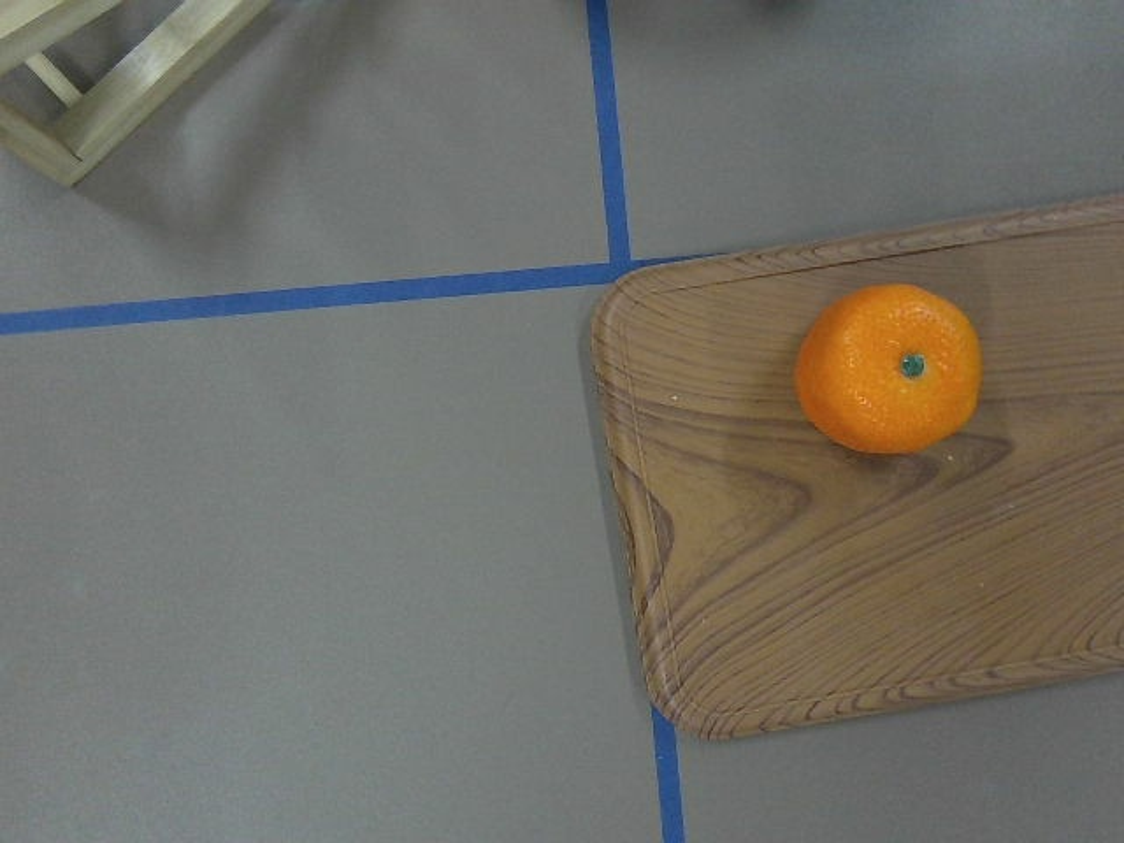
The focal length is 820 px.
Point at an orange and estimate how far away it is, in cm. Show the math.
Position in the image: (886, 371)
Opposite edges: (888, 285), (888, 453)
Span in the image = 453 - 285 = 168 px
Physical span ≈ 6.9 cm
Distance from the camera = focal length * physical span / span in the image = 820 * 6.9 / 168 = 33.7 cm
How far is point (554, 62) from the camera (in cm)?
38.9
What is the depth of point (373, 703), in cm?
37.1
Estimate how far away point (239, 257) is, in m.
0.38
